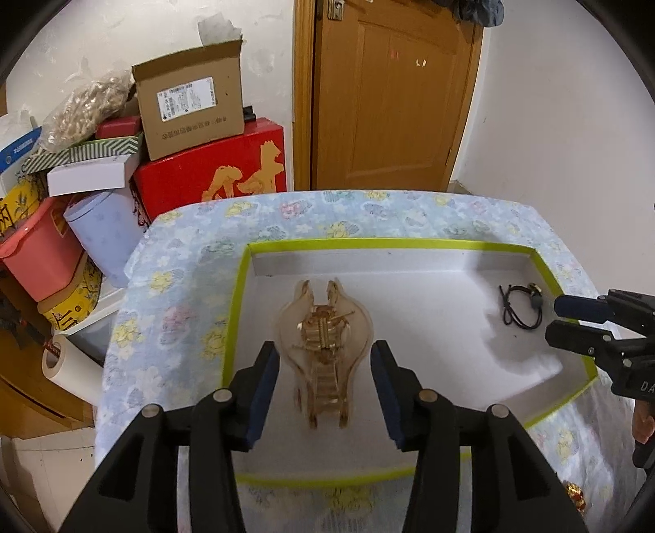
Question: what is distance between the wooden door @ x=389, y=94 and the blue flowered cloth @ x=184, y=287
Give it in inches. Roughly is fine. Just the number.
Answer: 37

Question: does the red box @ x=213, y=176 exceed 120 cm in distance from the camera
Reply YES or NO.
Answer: NO

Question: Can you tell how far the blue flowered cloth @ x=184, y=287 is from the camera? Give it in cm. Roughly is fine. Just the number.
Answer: 19

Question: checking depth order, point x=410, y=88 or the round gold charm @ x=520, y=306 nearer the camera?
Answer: round gold charm @ x=520, y=306

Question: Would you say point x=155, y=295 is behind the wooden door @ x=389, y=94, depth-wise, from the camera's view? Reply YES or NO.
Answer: NO

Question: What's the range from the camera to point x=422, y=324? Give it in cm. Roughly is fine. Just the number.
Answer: 17

